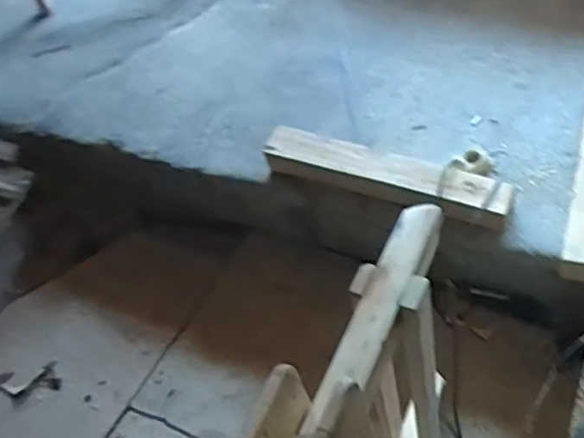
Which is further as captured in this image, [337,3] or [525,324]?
[337,3]

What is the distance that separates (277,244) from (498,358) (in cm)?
71.1

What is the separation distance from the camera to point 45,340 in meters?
1.826

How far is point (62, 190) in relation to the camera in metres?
1.975

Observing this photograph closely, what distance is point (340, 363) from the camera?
767 mm

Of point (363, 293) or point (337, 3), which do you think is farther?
point (337, 3)

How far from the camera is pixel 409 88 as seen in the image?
180.0cm

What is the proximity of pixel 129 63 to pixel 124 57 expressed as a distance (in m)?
0.048

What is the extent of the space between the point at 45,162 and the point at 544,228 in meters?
1.408

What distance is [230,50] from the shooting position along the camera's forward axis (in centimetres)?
196.7

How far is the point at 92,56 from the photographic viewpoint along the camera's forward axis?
225.4 centimetres

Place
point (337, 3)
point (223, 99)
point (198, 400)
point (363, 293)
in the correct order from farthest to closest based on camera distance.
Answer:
1. point (337, 3)
2. point (223, 99)
3. point (198, 400)
4. point (363, 293)

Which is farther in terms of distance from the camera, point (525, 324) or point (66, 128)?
point (66, 128)

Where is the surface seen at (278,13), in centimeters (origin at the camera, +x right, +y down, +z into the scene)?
(-2.7, -68.7, 217.9)

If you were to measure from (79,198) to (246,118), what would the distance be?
55.3cm

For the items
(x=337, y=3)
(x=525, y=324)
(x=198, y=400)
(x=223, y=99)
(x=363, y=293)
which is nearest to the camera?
(x=363, y=293)

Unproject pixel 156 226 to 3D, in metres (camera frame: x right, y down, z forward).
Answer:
(-0.374, 0.025, 1.961)

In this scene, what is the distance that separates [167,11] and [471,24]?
41.01 inches

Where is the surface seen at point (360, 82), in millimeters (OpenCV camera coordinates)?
(205, -393, 1815)

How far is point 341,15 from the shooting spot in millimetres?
2009

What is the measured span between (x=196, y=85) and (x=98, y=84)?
0.338 m

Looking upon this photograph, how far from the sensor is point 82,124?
1956 mm

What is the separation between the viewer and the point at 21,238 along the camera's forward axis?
6.593ft
